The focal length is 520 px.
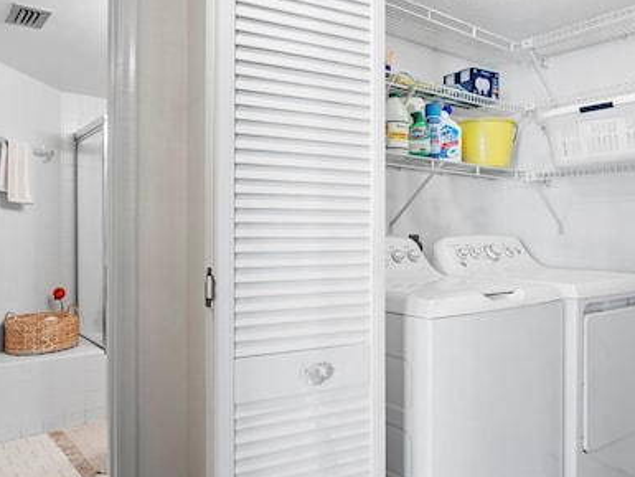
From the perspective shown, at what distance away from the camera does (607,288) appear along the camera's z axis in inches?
82.3

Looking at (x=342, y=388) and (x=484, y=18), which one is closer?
(x=342, y=388)

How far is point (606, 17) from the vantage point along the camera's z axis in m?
2.32

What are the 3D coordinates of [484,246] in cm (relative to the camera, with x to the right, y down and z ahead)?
(84, 4, 265)

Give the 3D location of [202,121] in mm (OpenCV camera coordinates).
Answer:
(-439, -443, 1971)

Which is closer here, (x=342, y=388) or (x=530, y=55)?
(x=342, y=388)

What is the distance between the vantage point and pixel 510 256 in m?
2.75

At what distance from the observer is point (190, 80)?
2.05 meters

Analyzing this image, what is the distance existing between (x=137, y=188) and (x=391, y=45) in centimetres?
153

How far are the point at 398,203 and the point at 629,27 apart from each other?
4.50ft

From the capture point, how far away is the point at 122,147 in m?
1.90

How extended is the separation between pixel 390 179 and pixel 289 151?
51.6 inches

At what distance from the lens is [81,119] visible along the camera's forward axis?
178 inches

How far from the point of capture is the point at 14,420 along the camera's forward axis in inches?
129

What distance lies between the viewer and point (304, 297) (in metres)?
1.35

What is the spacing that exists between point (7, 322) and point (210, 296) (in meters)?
3.03

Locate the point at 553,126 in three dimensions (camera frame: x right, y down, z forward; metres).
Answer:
(1.10, -0.52, 2.47)

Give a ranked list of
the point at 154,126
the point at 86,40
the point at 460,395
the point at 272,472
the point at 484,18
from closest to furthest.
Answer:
1. the point at 272,472
2. the point at 460,395
3. the point at 154,126
4. the point at 484,18
5. the point at 86,40

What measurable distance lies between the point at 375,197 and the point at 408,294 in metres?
0.37

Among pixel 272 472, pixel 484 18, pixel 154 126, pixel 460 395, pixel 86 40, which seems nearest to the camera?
pixel 272 472

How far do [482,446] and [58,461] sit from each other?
245cm

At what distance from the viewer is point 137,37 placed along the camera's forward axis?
1.92m

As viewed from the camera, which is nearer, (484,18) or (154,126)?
(154,126)
